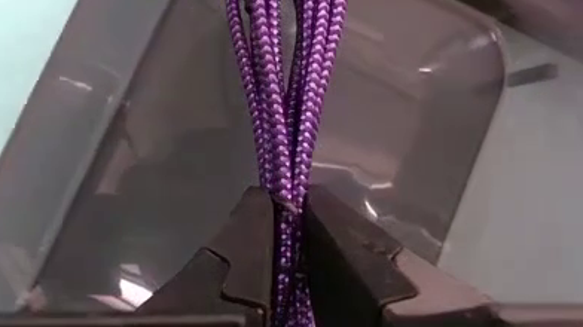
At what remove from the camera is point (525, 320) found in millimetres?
38

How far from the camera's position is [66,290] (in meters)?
0.146

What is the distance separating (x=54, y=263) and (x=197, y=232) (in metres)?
0.045

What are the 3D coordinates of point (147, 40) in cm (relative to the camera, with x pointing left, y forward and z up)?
(4.7, 15.2, 4.0)

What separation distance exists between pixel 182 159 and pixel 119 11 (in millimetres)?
52

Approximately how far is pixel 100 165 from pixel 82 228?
0.066 ft

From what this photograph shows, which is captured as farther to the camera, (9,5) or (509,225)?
(509,225)

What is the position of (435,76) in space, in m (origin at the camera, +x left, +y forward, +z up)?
(-0.049, 0.172, 0.030)

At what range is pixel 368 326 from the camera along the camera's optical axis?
6.5 centimetres

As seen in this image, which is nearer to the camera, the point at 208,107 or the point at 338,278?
the point at 338,278

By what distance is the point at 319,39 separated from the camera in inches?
4.17

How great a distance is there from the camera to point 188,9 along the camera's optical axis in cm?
15.4

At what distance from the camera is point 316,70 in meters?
0.105

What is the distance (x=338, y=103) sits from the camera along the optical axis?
163 mm

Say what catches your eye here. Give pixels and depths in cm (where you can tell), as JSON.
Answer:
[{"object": "grey bin", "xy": [149, 104], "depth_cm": 15.2}, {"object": "purple braided cable", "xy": [290, 45]}]

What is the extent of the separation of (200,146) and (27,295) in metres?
0.069

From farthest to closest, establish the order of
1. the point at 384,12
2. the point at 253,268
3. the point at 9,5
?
1. the point at 384,12
2. the point at 9,5
3. the point at 253,268

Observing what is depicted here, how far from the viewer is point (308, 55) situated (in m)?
0.106
